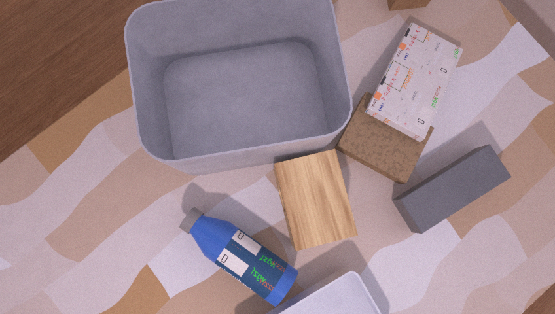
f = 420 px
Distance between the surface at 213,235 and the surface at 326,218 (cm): 12.8
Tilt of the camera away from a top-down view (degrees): 7
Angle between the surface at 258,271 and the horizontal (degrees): 0
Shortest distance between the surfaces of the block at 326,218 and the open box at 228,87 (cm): 0.5
